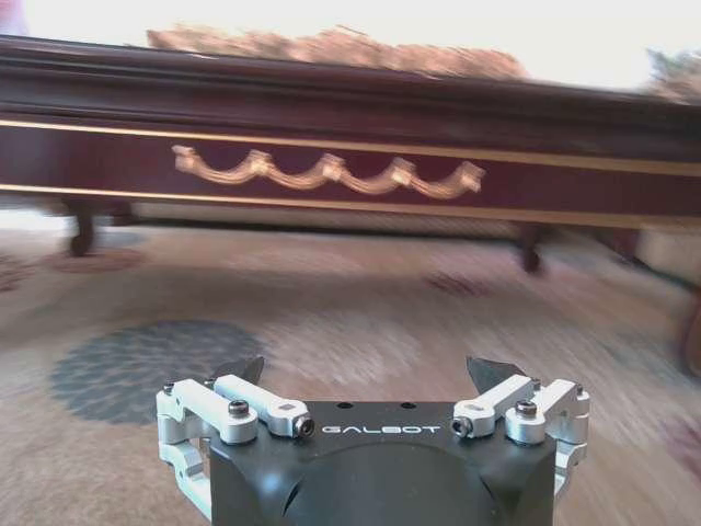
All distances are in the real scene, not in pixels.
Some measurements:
[INFO] point column 328, row 357 → point column 65, row 464 length: 46.4 cm
[INFO] how much farther point column 20, row 189 is than point column 65, row 464: 9.1 cm
[INFO] 3D distance between point column 190, row 76 and point column 690, row 155: 73.9 cm
[INFO] foreground pick, point column 328, row 357 vs point column 690, row 155: Point column 690, row 155
[INFO] point column 116, row 63–point column 186, row 122 distance: 11.0 cm
[INFO] point column 190, row 76 depth (from camera): 57.3 cm
